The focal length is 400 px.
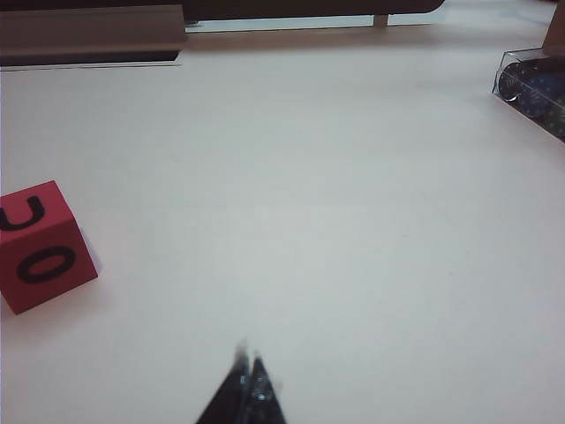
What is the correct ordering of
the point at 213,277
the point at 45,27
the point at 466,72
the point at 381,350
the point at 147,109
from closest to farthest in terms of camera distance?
the point at 381,350
the point at 213,277
the point at 147,109
the point at 466,72
the point at 45,27

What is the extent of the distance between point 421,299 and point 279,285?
8.7 centimetres

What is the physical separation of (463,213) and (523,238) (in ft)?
0.141

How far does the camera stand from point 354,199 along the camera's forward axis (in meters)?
0.323

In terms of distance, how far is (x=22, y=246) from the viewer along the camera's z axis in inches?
8.87

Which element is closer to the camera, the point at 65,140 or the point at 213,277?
the point at 213,277

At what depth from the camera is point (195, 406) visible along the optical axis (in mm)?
197

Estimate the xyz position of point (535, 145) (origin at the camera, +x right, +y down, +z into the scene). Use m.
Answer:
(0.233, -0.061, 0.379)

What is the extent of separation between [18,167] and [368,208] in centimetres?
32.3

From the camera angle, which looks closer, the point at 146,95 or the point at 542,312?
the point at 542,312

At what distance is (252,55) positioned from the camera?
60.0 centimetres

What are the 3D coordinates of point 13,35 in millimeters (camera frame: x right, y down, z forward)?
(-442, -282, 645)

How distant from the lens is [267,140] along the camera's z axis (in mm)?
402

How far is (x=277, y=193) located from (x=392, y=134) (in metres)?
0.148

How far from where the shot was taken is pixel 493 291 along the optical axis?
0.247 meters

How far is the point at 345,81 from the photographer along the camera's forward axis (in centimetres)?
51.0

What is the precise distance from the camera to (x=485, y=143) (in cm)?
38.4

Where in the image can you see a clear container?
(534, 88)
